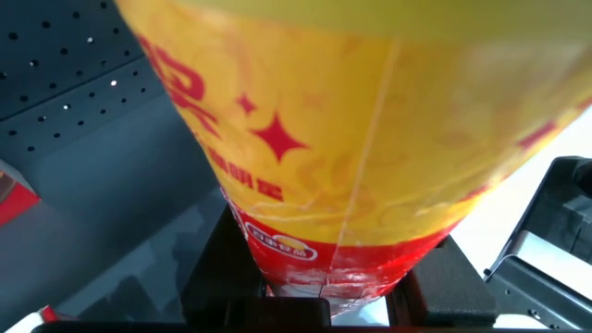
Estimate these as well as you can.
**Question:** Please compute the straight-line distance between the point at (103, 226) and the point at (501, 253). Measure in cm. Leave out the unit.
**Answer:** 47.7

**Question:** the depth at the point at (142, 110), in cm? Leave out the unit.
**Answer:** 34.7

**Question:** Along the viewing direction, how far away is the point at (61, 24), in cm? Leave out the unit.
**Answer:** 25.5

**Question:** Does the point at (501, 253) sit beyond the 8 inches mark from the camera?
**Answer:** yes

